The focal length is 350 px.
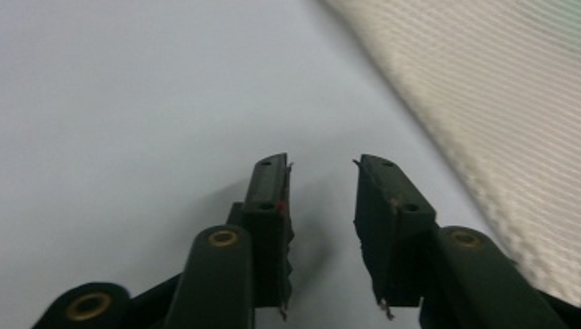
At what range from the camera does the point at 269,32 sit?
15.9 cm

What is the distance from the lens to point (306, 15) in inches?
6.49

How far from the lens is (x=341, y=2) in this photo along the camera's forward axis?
155 millimetres

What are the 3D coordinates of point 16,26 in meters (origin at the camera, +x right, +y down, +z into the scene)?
(-0.120, -0.061, 0.152)

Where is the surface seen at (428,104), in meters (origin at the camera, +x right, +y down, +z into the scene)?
(0.056, -0.025, 0.141)

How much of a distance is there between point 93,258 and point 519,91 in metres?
0.180

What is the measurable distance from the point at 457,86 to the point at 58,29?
0.578ft

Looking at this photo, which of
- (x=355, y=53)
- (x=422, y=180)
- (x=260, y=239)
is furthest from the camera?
(x=355, y=53)

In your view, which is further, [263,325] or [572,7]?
[572,7]

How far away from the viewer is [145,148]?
13.1 cm

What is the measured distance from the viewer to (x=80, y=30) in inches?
6.05

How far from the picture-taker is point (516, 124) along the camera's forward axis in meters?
0.142

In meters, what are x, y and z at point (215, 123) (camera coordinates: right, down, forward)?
(-0.030, -0.016, 0.137)

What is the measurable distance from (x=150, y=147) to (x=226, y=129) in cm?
2.9

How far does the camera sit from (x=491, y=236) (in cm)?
12.3

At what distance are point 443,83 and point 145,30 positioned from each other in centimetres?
13.3

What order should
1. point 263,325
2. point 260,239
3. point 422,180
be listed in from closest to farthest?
point 260,239 < point 263,325 < point 422,180

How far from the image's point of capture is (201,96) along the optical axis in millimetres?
143

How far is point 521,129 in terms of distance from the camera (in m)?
0.141

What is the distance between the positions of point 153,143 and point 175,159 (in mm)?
11

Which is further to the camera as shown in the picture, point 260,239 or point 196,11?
point 196,11

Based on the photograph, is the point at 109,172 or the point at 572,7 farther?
the point at 572,7

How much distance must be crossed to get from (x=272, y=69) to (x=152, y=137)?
58 millimetres
